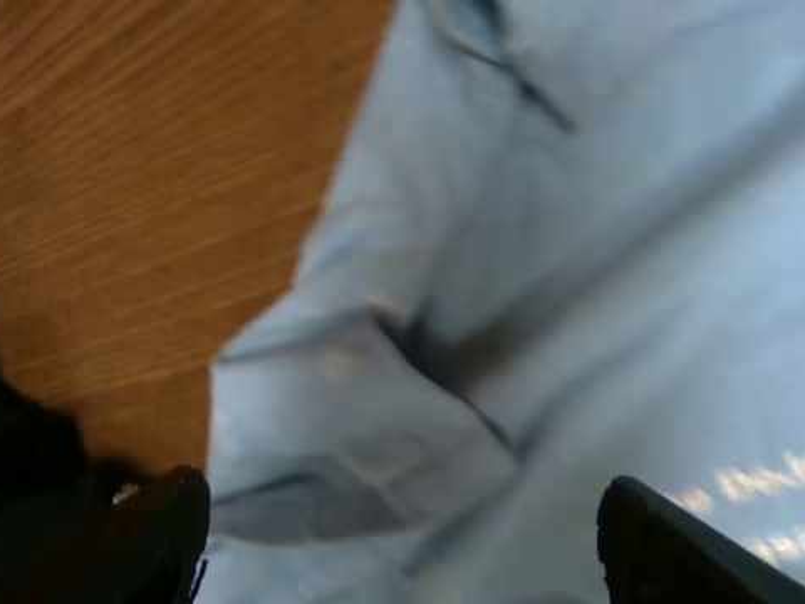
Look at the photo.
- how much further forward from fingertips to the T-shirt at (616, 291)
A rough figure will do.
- about 8 centimetres
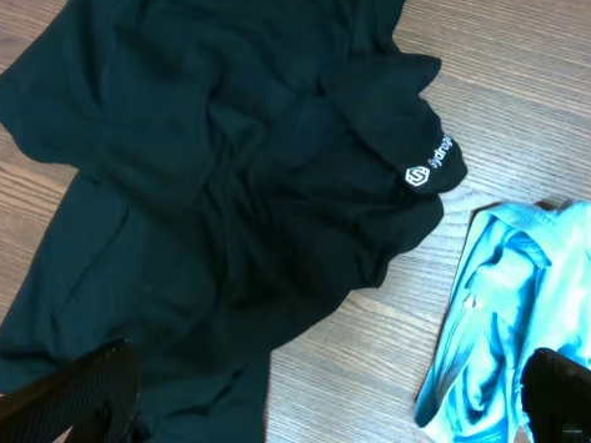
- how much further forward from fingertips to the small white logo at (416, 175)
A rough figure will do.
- about 24 centimetres
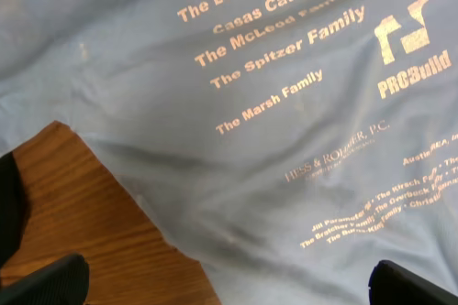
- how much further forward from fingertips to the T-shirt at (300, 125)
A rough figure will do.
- about 15 centimetres
